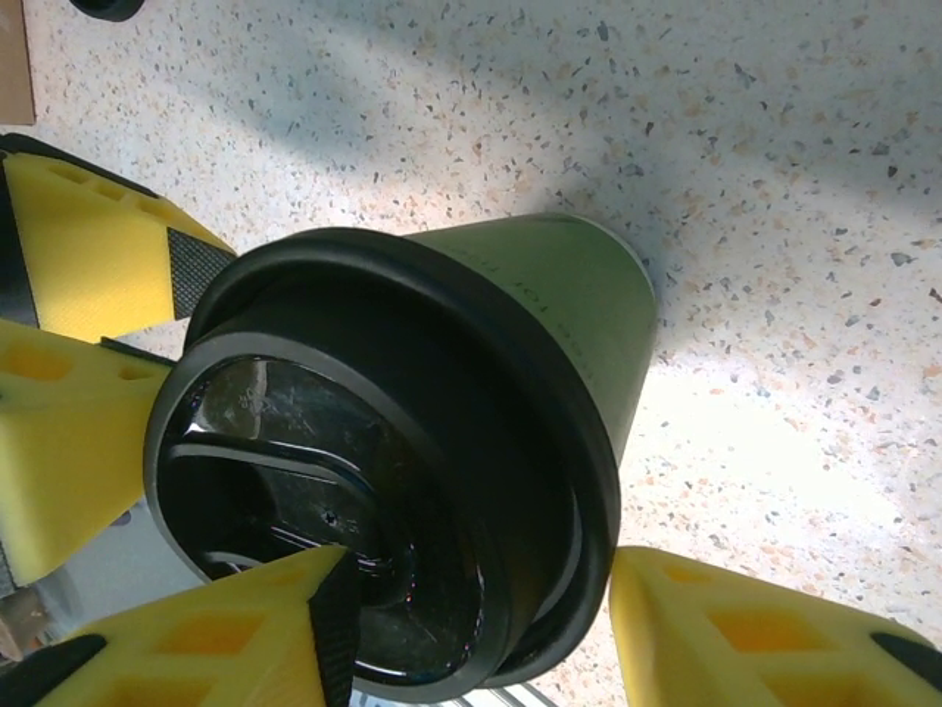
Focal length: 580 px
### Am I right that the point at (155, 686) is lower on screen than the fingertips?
yes

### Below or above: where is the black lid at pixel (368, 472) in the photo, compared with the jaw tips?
above

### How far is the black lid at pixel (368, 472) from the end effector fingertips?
27mm

